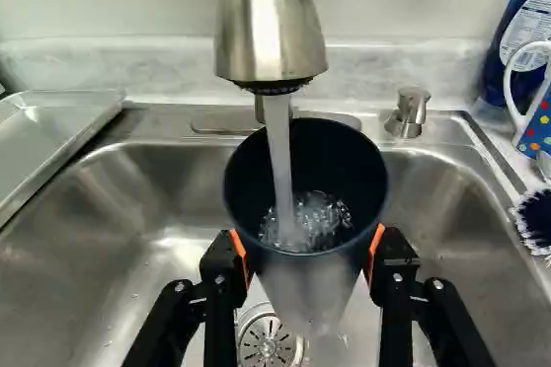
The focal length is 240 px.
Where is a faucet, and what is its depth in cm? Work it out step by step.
Location: (406, 121)
Endpoints: (400, 136), (415, 86)
Span in pixels = sqrt((415 - 400)^2 + (136 - 86)^2) = 52 px
Real span: about 7.0 cm
Distance from the camera = focal length * real span / span in pixels = 240 * 7.0 / 52 = 32.3 cm
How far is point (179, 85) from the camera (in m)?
0.413
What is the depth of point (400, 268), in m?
0.121
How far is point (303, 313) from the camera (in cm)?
13.7
